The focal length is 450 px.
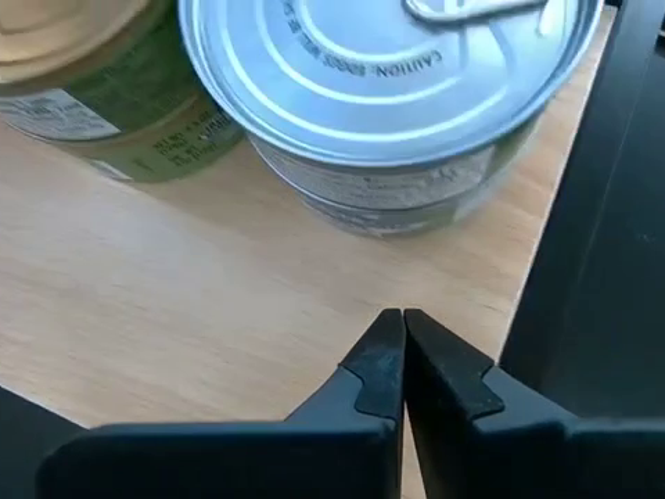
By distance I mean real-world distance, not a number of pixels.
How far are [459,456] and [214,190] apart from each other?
125 mm

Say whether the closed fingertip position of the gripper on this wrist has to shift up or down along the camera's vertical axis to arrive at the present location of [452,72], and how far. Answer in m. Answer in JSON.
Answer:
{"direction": "up", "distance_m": 0.055}

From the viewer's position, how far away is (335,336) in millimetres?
144

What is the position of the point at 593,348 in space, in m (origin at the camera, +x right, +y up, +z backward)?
(0.158, -0.060, -0.261)

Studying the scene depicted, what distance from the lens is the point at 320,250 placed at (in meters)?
0.151

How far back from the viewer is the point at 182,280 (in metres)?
0.156

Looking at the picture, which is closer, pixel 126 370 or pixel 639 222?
pixel 126 370

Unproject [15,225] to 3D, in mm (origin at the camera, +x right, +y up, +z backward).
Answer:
(-114, 9, -169)

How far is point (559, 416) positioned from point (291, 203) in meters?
0.114

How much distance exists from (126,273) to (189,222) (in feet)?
0.090

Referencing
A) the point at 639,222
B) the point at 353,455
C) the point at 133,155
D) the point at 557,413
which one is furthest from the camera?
the point at 639,222

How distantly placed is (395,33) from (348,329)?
0.287 ft

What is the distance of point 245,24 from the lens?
9.9 cm

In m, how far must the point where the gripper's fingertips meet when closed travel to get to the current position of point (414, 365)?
0.023

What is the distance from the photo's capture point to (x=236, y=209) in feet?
0.519

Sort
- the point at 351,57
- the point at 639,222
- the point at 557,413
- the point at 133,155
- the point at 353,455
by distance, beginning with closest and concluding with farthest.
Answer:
the point at 353,455 < the point at 557,413 < the point at 351,57 < the point at 133,155 < the point at 639,222

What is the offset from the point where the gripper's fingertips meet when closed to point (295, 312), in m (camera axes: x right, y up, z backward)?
(-0.030, -0.002, -0.039)

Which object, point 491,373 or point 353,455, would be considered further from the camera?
point 491,373

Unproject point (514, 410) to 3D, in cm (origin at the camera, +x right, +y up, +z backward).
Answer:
(2.4, -2.2, -5.9)

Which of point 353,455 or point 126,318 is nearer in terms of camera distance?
point 353,455

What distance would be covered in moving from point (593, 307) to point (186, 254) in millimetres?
239

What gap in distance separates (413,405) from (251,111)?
69 millimetres

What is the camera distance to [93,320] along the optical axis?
6.19 inches

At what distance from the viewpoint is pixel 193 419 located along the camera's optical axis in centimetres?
14.4

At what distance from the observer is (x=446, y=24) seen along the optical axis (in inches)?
3.63

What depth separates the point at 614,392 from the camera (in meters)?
0.254

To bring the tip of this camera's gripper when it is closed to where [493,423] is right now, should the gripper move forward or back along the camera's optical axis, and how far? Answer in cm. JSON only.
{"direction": "back", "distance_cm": 5.2}
